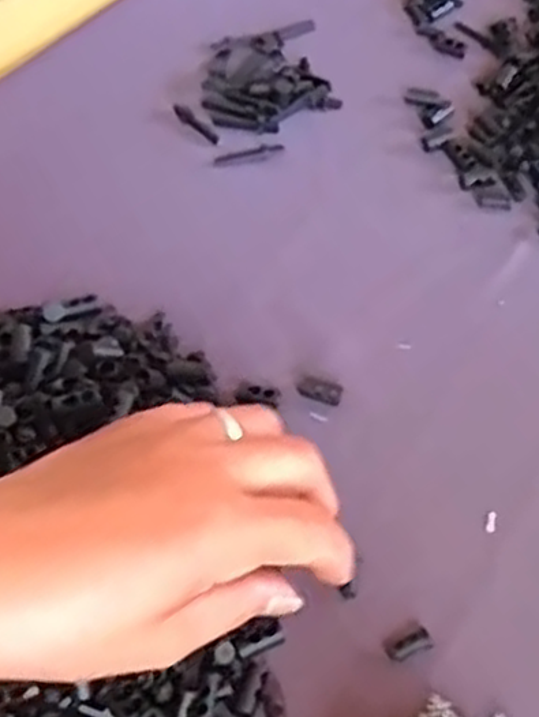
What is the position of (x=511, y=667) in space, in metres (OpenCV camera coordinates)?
(0.093, 0.118, 0.355)

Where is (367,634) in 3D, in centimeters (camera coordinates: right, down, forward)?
(3.8, 10.6, 36.4)

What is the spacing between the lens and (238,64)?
20.99 inches

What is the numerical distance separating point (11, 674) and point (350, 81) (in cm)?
36.2

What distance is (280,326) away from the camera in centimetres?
44.2

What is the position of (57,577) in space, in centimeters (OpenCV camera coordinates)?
(-6.0, 6.3, 28.2)

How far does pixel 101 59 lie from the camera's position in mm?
528

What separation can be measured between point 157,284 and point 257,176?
83 mm

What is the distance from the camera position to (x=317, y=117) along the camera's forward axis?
508 millimetres

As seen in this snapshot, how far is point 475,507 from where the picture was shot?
0.394 metres

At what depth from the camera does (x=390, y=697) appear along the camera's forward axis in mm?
352

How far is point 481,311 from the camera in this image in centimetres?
45.0

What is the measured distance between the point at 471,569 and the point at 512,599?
2.0 cm

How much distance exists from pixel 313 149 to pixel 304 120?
0.020 m

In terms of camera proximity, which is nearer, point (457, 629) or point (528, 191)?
point (457, 629)

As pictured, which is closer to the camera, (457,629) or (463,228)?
(457,629)

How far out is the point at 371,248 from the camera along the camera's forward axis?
1.533ft

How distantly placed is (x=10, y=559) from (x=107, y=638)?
1.46 inches

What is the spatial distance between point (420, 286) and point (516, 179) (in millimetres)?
85

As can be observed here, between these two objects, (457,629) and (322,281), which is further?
(322,281)

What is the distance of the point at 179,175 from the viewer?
49.0 centimetres
